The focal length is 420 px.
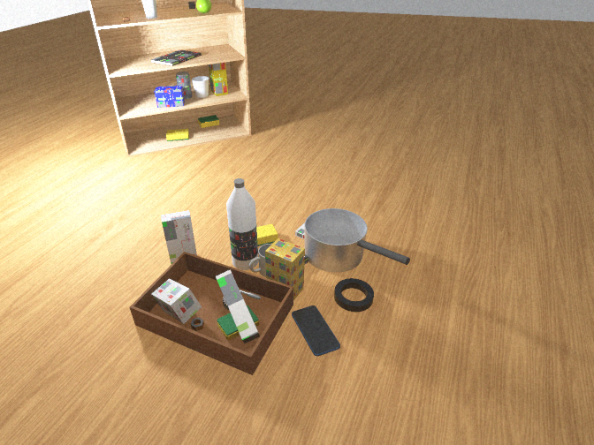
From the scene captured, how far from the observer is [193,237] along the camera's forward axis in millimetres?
1324

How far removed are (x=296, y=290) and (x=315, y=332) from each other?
0.481 feet

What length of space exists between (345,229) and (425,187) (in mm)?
502

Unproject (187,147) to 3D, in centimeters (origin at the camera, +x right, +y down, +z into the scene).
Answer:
(-55.4, -37.9, 207.6)

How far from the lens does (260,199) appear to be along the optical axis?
1.698m

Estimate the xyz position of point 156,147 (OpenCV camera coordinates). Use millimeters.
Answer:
(-715, -383, 2061)

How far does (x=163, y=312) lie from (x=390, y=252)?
683 millimetres

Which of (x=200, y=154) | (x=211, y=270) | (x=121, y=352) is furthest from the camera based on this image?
(x=200, y=154)

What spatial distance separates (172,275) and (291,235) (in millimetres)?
452

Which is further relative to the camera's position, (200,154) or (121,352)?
(200,154)

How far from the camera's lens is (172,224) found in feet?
4.170

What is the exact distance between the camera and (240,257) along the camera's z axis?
132.1cm

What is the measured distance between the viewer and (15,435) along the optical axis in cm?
89.3

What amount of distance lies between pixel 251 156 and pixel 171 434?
4.421 feet

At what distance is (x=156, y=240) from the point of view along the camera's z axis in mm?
1469

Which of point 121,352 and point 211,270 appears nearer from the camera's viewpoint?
point 121,352

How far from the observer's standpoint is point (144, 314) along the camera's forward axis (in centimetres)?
110.1

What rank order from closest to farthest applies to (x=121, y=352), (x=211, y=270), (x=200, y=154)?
(x=121, y=352) < (x=211, y=270) < (x=200, y=154)

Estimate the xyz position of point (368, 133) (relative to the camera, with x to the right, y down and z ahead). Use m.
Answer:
(0.366, -0.462, 2.211)

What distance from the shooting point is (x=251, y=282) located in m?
1.243

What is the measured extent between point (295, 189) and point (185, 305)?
2.634 ft

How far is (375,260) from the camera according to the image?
4.603ft
